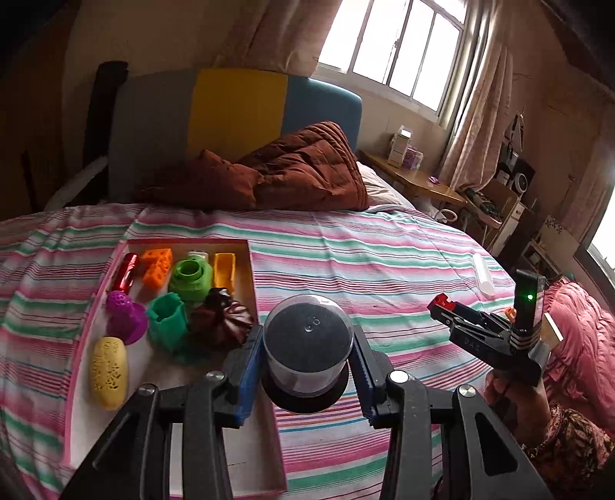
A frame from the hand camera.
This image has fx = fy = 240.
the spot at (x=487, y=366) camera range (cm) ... 27.2
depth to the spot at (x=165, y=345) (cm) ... 18.5
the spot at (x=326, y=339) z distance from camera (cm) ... 10.3
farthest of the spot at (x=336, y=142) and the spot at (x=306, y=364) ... spot at (x=336, y=142)
